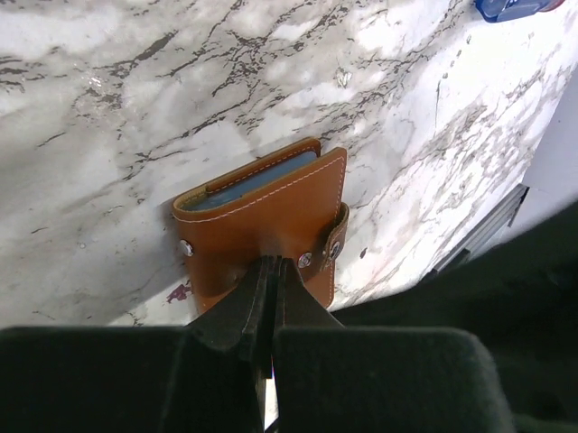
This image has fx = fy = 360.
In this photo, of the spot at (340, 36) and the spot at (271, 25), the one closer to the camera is the spot at (271, 25).
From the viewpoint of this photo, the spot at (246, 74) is 12 cm away.
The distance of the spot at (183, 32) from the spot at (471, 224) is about 48 cm.
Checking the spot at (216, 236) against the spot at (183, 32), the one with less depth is the spot at (183, 32).
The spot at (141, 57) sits 9 cm from the camera.
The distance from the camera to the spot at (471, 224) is 48 cm.
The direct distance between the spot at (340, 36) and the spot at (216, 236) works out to 9 cm.
